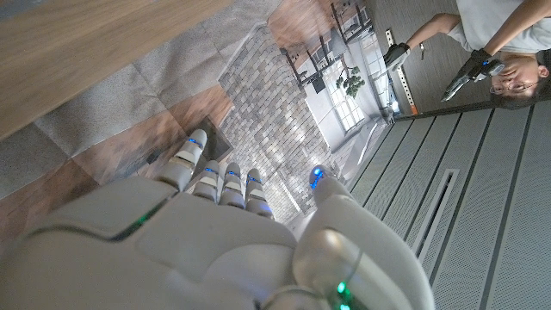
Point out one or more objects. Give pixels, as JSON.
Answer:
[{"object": "person", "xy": [491, 43]}]

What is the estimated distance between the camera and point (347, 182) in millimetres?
920

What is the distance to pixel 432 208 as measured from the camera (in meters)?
1.314

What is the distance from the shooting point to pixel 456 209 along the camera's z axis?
4.024ft

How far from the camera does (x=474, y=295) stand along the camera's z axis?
0.922m

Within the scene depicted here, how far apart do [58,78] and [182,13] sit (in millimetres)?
261

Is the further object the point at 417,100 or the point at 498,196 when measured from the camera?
the point at 417,100

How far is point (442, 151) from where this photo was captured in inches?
62.72

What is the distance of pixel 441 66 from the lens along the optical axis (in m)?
1.661

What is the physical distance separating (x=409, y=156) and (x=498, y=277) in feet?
3.354

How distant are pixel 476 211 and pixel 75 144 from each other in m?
1.861

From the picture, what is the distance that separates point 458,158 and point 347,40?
1324 mm

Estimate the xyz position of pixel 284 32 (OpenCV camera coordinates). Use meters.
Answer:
(0.047, -0.436, 0.708)

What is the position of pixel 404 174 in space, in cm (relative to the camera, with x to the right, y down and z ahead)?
(115.2, 11.9, 166.1)

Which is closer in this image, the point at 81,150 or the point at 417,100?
the point at 81,150

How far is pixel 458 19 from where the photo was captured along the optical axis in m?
1.037

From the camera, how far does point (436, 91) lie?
1789 mm

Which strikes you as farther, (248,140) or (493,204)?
(493,204)
